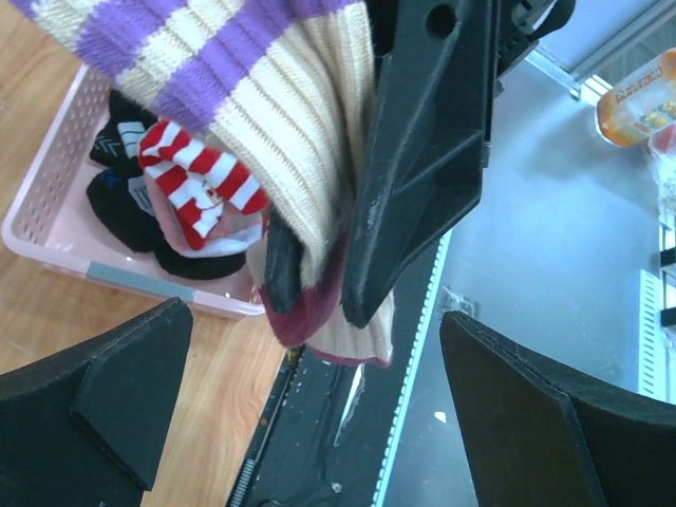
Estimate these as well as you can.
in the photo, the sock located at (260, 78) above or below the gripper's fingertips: above
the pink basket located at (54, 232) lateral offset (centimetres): 24 to the left
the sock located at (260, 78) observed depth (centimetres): 11
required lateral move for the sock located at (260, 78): left
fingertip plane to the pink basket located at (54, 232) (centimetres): 20
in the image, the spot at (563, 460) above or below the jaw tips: below
